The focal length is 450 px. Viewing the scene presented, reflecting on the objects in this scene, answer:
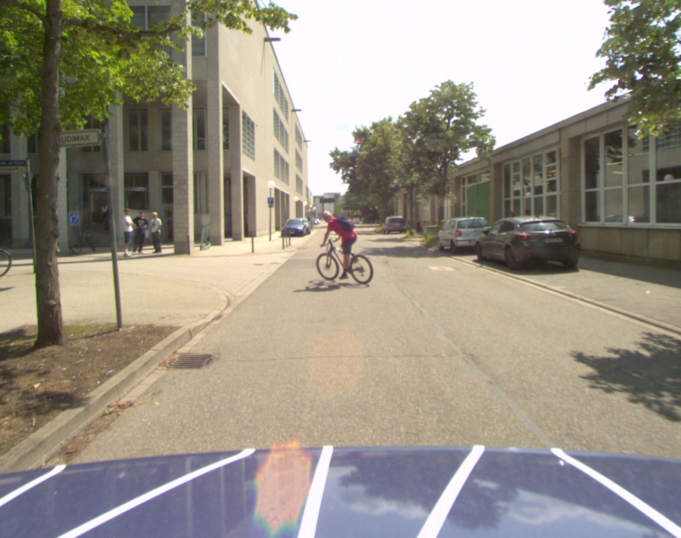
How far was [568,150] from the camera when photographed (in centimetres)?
1597

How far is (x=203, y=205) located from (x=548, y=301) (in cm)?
2519

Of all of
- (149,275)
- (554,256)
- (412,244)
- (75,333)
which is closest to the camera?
(75,333)

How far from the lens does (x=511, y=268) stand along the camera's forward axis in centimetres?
1253

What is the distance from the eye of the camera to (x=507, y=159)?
21614 mm

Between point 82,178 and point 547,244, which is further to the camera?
point 82,178

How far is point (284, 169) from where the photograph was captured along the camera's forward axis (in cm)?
5357

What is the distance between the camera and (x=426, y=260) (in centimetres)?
1772

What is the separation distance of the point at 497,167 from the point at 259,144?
19.4 m

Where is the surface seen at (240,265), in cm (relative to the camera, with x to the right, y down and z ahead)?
(-360, -17, 1603)

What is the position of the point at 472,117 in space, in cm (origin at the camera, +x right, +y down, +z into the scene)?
(635, -732, 2110)

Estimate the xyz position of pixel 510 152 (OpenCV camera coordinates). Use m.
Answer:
(8.08, -5.60, 21.01)

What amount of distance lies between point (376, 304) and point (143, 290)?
5.35 m

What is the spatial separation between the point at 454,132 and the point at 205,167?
16231 millimetres

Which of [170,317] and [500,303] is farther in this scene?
[500,303]

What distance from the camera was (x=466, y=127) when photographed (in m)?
21.1

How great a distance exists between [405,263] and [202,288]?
26.2 feet

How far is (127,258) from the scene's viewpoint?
1742cm

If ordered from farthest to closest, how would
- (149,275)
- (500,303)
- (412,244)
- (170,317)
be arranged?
(412,244) > (149,275) > (500,303) > (170,317)

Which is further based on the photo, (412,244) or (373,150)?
(373,150)

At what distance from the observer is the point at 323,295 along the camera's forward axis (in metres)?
9.61

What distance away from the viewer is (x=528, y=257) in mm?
11795

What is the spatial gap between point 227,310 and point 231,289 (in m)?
2.26
